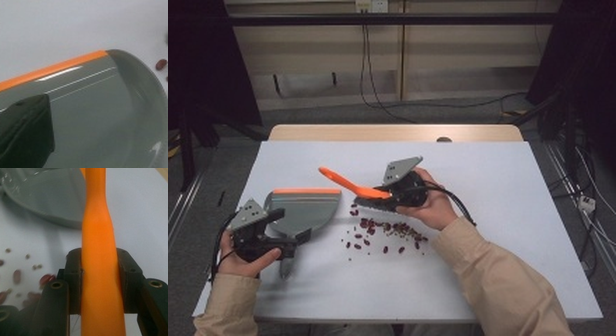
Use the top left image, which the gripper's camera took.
1. How far do you reckon the grey dustpan at (x=84, y=119) is from point (x=61, y=138) (mm)?
~23 mm
2. From where the camera is, is point (x=144, y=3) the more distant one compared to the grey dustpan at (x=84, y=119)? Write 1 for yes and 0 for no.
1
3. Which one is less deep in the scene, point (x=159, y=107) or point (x=48, y=58)?
Point (x=159, y=107)
4. How far is point (x=61, y=138) from where the picture was taken (mm)?
~191 mm
5. Is point (x=72, y=45) or point (x=59, y=141) the nearer one?
Point (x=59, y=141)
6. camera to point (x=143, y=77) distance pls
Measure in mm.
~208 mm
7. Not the pixel distance, the real one: how far is point (x=48, y=58) from point (x=159, y=107) (mm)?
~121 mm
